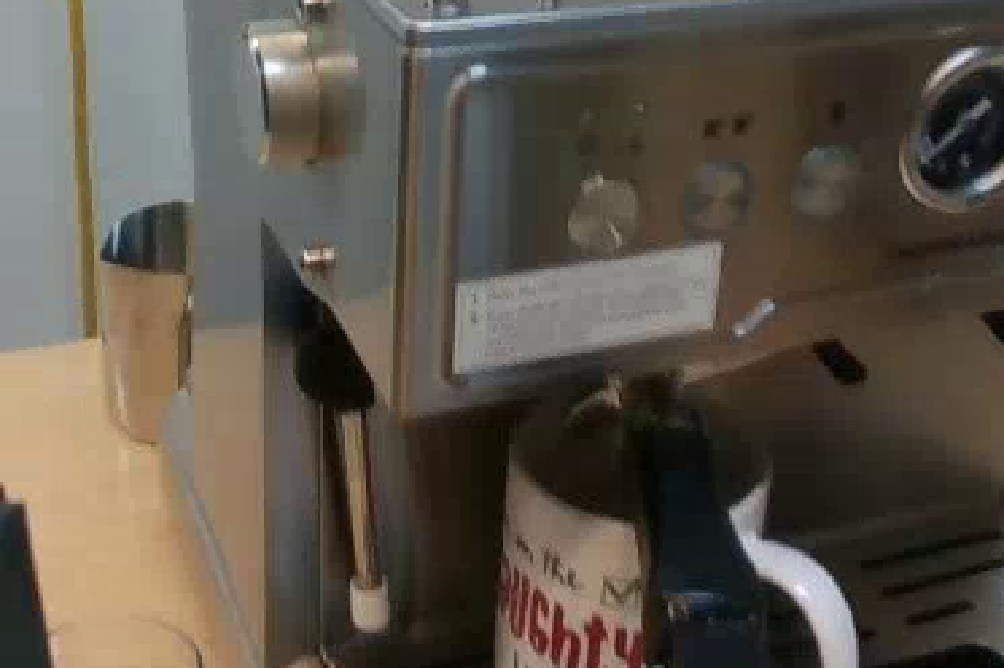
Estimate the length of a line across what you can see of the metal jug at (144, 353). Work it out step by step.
Physical size ~ 10.5 cm
Opposite edges: (144, 208), (144, 443)
Apparent size = 443 - 208 = 235 px
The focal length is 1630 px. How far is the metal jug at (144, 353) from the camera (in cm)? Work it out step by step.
Distance = focal length * physical size / apparent size = 1630 * 10.5 / 235 = 72.8 cm
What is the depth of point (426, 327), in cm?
37.2
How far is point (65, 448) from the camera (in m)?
0.734
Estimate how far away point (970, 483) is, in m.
0.635
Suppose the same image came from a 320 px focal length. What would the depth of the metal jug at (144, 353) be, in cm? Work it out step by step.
Distance = focal length * physical size / apparent size = 320 * 10.5 / 235 = 14.3 cm
